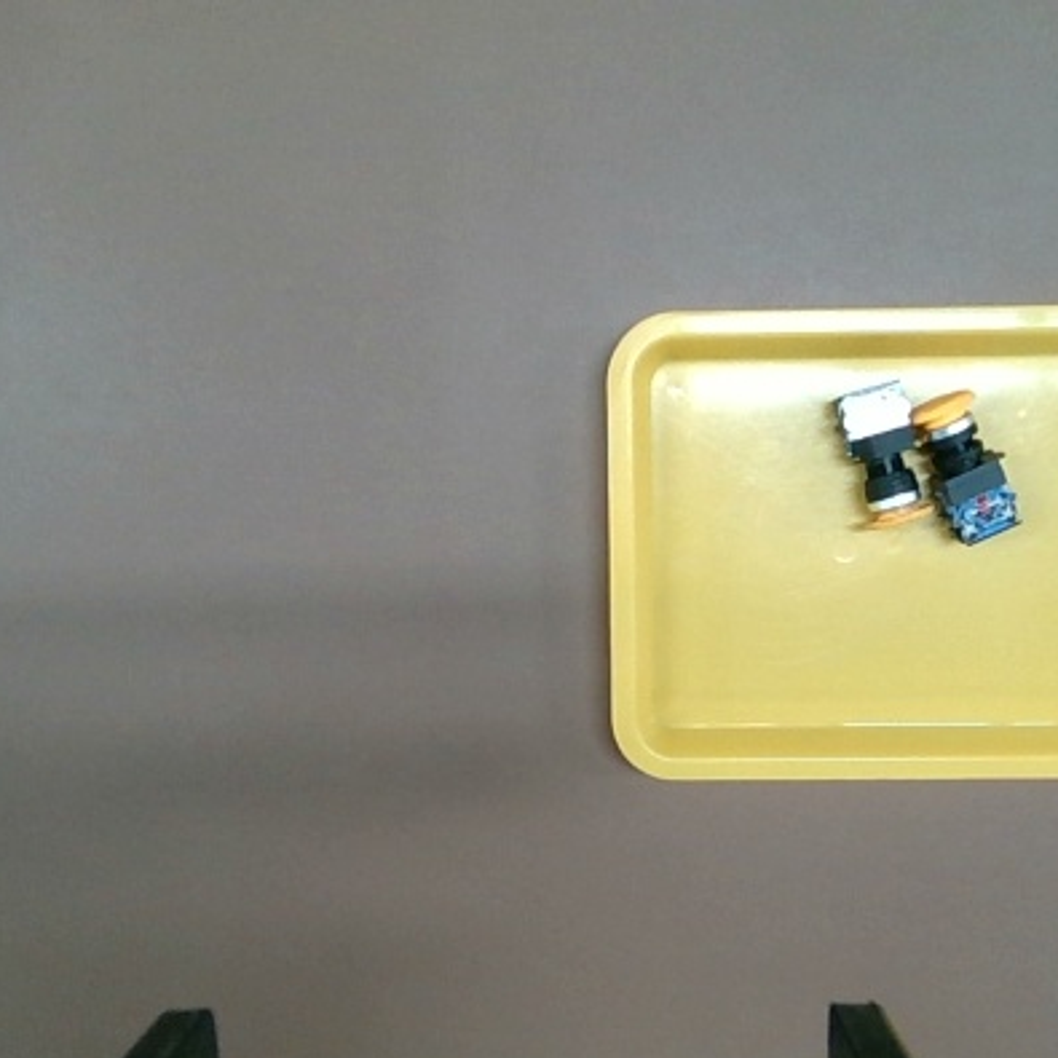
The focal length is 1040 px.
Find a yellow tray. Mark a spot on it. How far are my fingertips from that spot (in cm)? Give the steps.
Where the fingertips would meet: at (524, 1024), depth: about 16.4 cm
Yellow tray: at (791, 641), depth: about 61.7 cm
Ahead = object depth - fingertip depth = 61.7 - 16.4 = 45.3 cm
Right of the fingertips: about 12.9 cm
Down from the fingertips: about -6.3 cm
Straight-line distance = sqrt(ahead^2 + right^2 + down^2) = sqrt(45.3^2 + 12.9^2 + (-6.3)^2) = 47.5 cm
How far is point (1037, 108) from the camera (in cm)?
55.2
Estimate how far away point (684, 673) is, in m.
0.62
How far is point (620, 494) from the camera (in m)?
0.58
